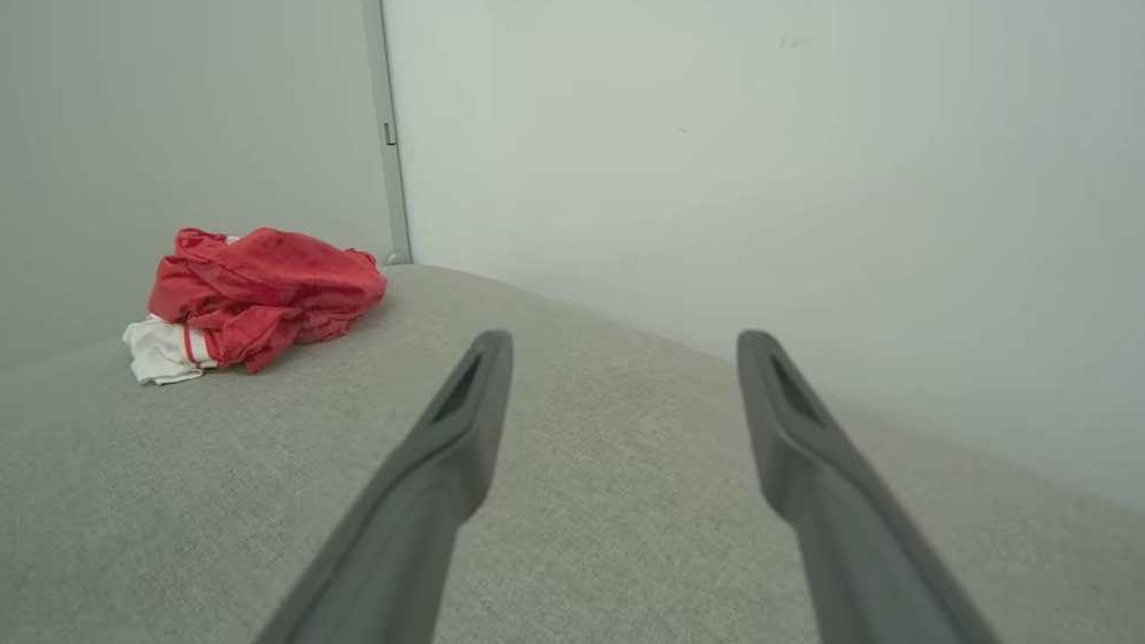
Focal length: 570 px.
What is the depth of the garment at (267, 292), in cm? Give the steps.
Real span ≈ 10.6 cm
Edges: (249, 370), (282, 231)
Span in the image = √((282 - 249)² + (370 - 231)²) = 143 px
Depth = focal length · real span / span in the image = 570 · 10.6 / 143 = 42.3 cm
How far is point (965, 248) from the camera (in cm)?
49.8
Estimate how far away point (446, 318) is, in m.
0.514
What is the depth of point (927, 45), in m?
0.473
